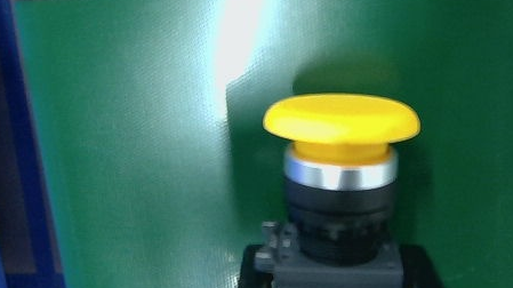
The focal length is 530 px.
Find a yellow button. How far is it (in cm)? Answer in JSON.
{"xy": [335, 128], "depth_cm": 13.4}
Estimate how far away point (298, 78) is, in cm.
15.8
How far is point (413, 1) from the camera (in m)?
0.150
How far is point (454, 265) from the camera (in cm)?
16.7
